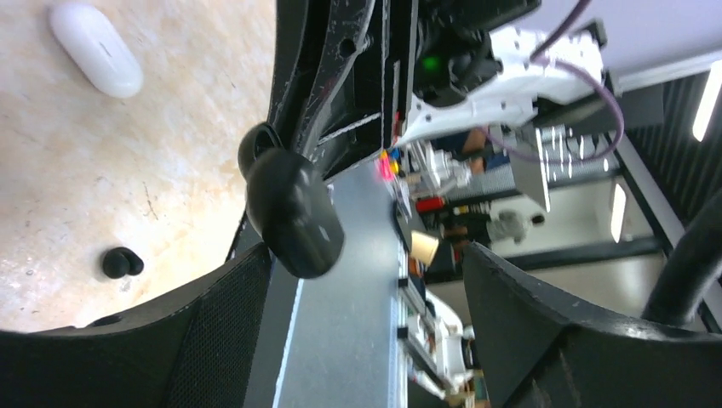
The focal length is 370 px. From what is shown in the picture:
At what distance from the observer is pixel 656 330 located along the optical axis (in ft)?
0.211

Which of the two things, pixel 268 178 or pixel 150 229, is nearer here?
pixel 268 178

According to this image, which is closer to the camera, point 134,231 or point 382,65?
point 382,65

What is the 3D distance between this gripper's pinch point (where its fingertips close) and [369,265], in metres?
0.594

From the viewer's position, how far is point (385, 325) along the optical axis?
0.744 m

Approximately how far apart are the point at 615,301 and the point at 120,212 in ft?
14.864

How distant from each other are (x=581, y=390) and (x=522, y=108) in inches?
18.41

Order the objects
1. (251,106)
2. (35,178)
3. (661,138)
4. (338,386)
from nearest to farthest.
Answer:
(35,178) → (251,106) → (338,386) → (661,138)

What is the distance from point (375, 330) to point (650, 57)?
2.464 feet

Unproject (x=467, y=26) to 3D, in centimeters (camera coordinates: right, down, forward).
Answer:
(6.6, -11.7, 24.1)

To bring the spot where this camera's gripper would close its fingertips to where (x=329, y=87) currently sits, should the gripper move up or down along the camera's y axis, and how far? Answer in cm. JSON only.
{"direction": "up", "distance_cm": 7.4}

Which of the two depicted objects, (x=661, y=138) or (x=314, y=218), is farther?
(x=661, y=138)

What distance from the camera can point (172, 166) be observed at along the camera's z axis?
0.325 m

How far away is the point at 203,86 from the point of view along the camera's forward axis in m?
0.384

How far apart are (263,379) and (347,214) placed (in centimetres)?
35.1

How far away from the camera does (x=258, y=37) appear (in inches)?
20.01

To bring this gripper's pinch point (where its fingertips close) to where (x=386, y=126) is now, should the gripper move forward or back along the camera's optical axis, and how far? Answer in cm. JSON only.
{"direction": "forward", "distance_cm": 6.4}

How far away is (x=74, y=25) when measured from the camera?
24.3cm

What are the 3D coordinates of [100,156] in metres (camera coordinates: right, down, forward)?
(-0.193, -0.034, 0.264)

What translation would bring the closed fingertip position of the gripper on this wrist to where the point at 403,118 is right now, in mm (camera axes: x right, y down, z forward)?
(22, -70, 71)

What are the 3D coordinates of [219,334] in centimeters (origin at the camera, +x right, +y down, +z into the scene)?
(-3.8, 3.4, 9.5)

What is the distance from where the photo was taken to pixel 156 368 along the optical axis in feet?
0.218

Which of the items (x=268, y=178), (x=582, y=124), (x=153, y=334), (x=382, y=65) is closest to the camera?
(x=153, y=334)

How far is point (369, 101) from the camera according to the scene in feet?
0.669

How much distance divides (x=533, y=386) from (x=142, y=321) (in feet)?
0.287

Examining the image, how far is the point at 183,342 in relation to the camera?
3.00 inches

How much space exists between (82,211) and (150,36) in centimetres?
17.7
